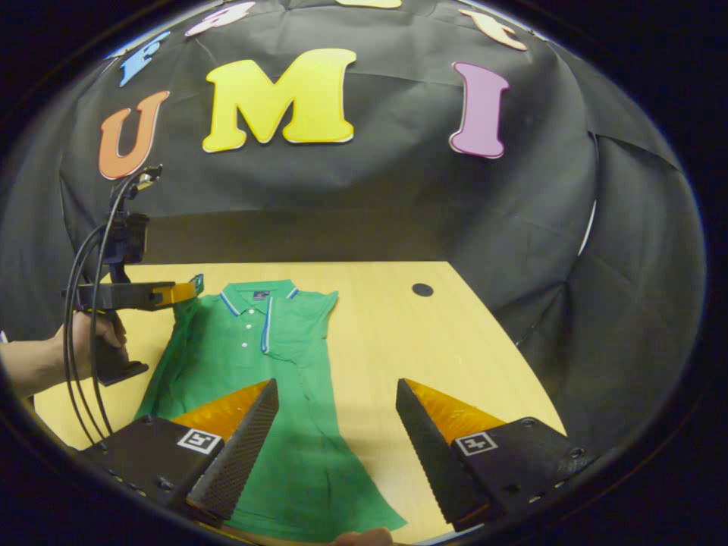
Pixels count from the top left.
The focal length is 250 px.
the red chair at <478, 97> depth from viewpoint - not in view
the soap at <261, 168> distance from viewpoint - not in this picture
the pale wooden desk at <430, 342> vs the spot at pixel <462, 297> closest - the pale wooden desk at <430, 342>
